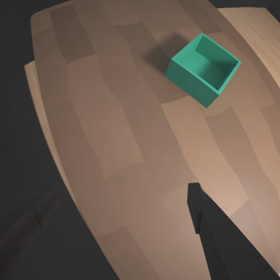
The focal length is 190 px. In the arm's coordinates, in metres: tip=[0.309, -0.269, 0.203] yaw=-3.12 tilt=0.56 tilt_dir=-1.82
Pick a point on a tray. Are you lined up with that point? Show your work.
Tray: at (205, 66)
Spot straight below the gripper: (122, 193)
Error right in the image: about 0.132 m
Error up in the image: about 0.204 m
Image right, in the arm's axes = (cos(yaw), sin(yaw)) = (cos(-3.12), sin(-3.12)) = (-1.000, -0.022)
Image up, in the arm's axes = (-sin(yaw), cos(yaw)) = (0.022, -1.000)
Move = error right * image right + error up * image up = 0.132 * (-1.000, -0.022) + 0.204 * (0.022, -1.000) = (-0.128, -0.207) m
New position = tip + move = (0.309, -0.269) + (-0.128, -0.207) = (0.181, -0.476) m
Length of the move = sqrt((-0.128)^2 + (-0.207)^2) = 0.243 m
Lined up (within 0.02 m)? 0.243 >= 0.02, so no
